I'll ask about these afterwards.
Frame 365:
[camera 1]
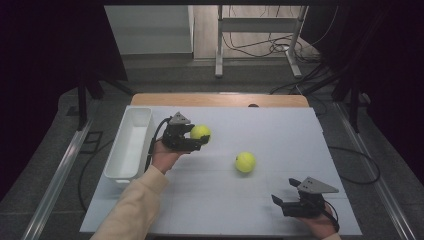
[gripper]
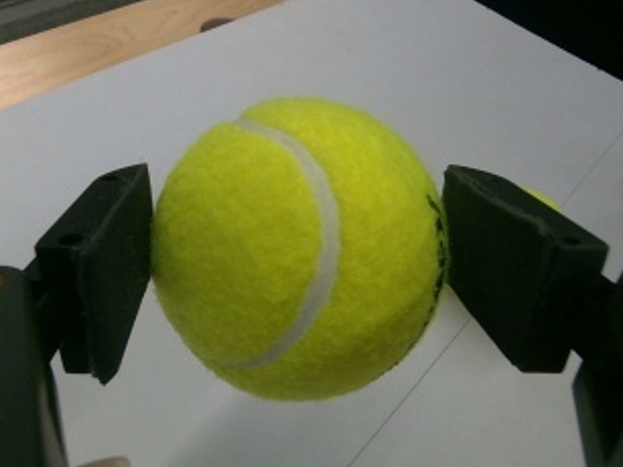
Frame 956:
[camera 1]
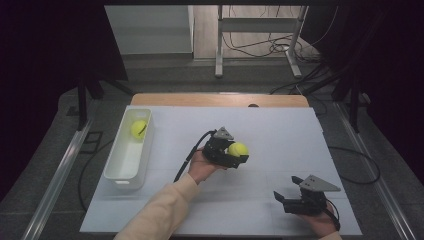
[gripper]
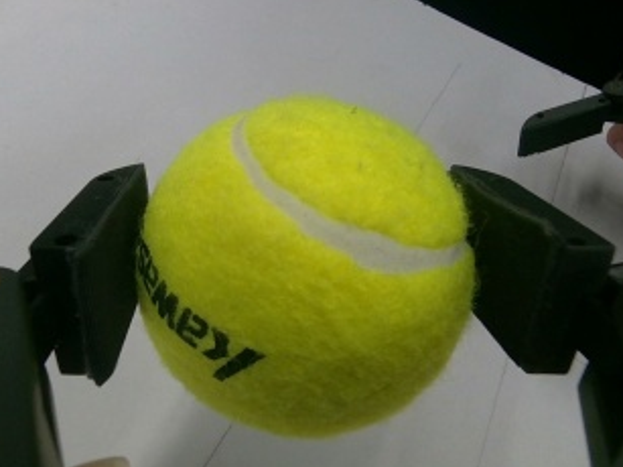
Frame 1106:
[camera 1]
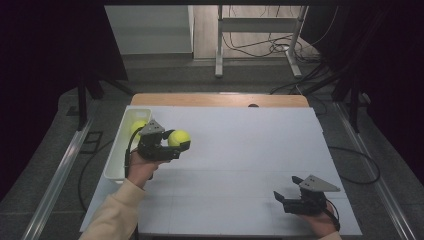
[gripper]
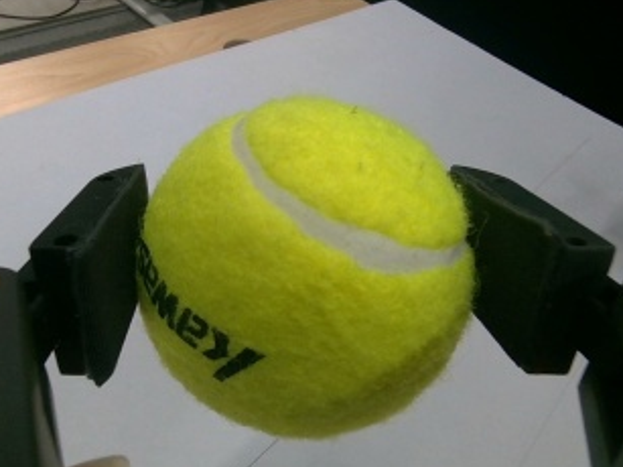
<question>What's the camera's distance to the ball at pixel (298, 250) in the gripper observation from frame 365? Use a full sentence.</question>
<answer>Measured from the camera, the ball at pixel (298, 250) in the gripper observation from frame 365 is 8.2 centimeters away.</answer>
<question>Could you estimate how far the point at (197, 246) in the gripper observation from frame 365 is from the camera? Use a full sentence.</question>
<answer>Looking through the camera, the point at (197, 246) in the gripper observation from frame 365 is about 8.9 centimeters away.</answer>
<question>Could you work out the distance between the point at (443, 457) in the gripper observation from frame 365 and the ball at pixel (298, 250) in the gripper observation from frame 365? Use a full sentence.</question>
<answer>The straight-line distance between the point at (443, 457) in the gripper observation from frame 365 and the ball at pixel (298, 250) in the gripper observation from frame 365 is 17.2 centimeters.</answer>
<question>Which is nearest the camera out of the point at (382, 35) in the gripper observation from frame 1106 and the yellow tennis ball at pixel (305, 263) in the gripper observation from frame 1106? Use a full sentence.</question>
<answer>Between the point at (382, 35) in the gripper observation from frame 1106 and the yellow tennis ball at pixel (305, 263) in the gripper observation from frame 1106, the one closer to the camera is the yellow tennis ball at pixel (305, 263) in the gripper observation from frame 1106.</answer>
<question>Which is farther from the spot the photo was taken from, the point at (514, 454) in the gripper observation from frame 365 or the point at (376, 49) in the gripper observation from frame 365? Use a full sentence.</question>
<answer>Between the point at (514, 454) in the gripper observation from frame 365 and the point at (376, 49) in the gripper observation from frame 365, the greater distance from the camera belongs to the point at (376, 49) in the gripper observation from frame 365.</answer>
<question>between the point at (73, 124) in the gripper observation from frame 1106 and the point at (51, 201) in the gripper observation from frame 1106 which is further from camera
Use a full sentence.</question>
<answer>Depth comparison of the point at (73, 124) in the gripper observation from frame 1106 and the point at (51, 201) in the gripper observation from frame 1106: the farther is the point at (73, 124) in the gripper observation from frame 1106.</answer>
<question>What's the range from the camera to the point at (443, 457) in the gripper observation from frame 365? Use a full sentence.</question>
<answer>The photo places the point at (443, 457) in the gripper observation from frame 365 at a depth of 20.8 centimeters.</answer>
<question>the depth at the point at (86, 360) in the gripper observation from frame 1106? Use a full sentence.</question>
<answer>The estimated depth of the point at (86, 360) in the gripper observation from frame 1106 from the camera is 7.6 centimeters.</answer>
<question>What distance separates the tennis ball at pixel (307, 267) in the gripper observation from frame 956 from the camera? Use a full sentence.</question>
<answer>The range from the camera to the tennis ball at pixel (307, 267) in the gripper observation from frame 956 is 6.9 centimeters.</answer>
